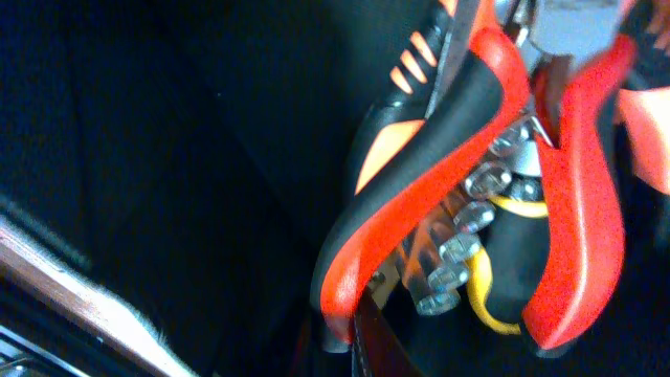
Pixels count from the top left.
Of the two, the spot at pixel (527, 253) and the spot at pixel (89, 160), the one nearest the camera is the spot at pixel (89, 160).
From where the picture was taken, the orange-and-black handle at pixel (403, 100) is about 8.9 centimetres away.
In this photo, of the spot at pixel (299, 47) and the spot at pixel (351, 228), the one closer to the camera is the spot at pixel (351, 228).
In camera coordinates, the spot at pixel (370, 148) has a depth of 9.6 centimetres.
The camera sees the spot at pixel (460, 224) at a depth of 9.5 centimetres.
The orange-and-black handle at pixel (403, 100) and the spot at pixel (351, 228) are 3.7 centimetres apart.
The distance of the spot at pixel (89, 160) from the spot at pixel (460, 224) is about 9.1 centimetres.
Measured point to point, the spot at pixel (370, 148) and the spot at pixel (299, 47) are 4.5 centimetres apart.
